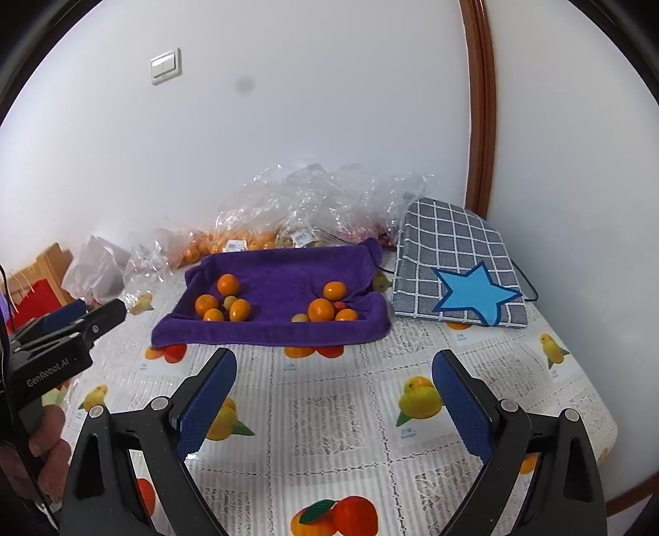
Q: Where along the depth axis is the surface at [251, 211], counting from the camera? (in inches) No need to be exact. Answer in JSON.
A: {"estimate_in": 22}
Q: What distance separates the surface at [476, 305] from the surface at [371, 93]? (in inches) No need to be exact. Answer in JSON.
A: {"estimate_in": 21}
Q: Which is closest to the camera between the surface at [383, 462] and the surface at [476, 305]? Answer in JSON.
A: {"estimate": "surface at [383, 462]"}
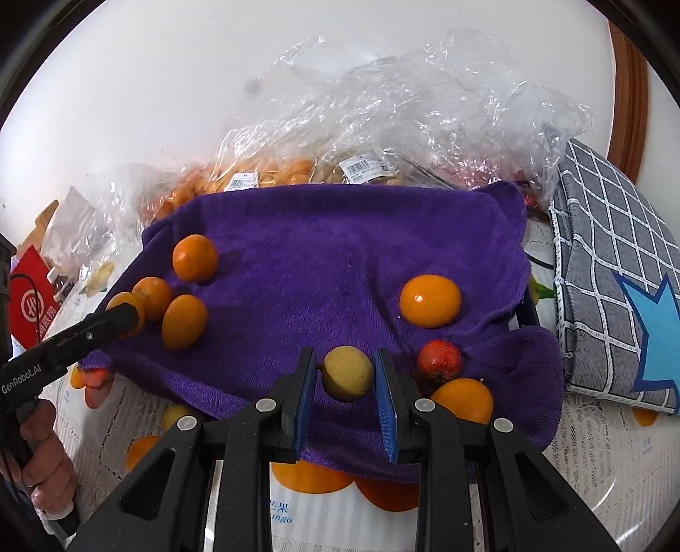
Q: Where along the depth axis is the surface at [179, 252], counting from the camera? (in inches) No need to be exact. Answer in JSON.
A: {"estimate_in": 7}
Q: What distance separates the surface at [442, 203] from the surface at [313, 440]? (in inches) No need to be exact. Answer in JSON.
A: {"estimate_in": 8}
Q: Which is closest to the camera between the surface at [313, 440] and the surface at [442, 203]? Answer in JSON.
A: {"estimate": "surface at [313, 440]"}
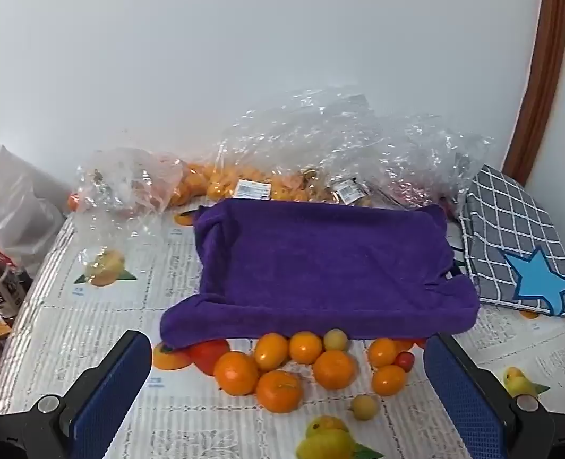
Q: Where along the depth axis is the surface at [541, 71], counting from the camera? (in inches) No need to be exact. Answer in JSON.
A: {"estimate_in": 20}
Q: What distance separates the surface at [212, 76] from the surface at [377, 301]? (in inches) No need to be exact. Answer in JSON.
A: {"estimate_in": 18}
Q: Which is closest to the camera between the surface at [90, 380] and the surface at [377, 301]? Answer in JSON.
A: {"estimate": "surface at [90, 380]"}
